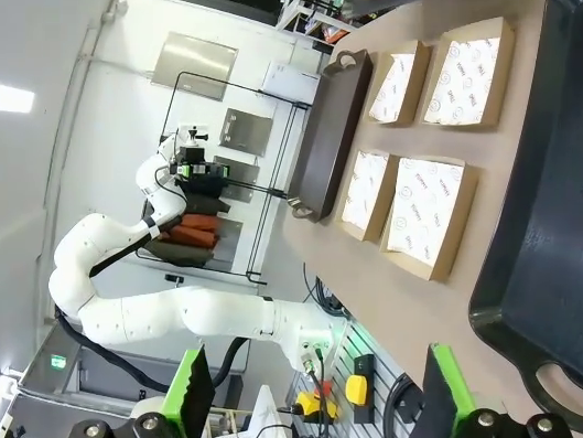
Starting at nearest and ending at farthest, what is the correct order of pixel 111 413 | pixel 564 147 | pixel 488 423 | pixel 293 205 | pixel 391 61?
pixel 488 423, pixel 564 147, pixel 391 61, pixel 293 205, pixel 111 413

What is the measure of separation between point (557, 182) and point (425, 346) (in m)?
0.25

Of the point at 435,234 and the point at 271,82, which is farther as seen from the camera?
the point at 271,82

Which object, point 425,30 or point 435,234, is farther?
point 425,30

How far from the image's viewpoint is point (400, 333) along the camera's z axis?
20.10 inches

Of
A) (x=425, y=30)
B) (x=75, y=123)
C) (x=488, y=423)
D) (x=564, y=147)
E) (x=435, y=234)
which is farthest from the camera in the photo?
(x=75, y=123)

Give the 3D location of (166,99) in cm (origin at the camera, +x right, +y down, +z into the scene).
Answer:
(-132.6, -127.4, 400.2)

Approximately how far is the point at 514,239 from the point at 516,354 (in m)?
0.11

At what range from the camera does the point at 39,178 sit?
3262mm

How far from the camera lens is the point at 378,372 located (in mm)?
776

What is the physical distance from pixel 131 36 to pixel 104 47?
0.32 m

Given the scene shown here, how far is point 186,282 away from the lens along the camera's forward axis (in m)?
4.31

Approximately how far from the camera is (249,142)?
4.27 meters

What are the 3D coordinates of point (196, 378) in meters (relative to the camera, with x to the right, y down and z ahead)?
(-0.030, 0.049, 0.116)

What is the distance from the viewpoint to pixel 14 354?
3147 mm

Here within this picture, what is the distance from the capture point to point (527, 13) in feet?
1.26

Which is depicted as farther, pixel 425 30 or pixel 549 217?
pixel 425 30

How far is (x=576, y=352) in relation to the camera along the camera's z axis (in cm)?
25.3

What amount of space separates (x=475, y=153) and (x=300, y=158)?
666 millimetres

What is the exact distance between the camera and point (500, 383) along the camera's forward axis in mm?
327

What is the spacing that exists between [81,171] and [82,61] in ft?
3.87

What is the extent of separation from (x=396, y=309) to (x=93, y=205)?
413.9 cm

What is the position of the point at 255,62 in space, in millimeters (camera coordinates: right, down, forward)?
(-406, -1714, 4147)
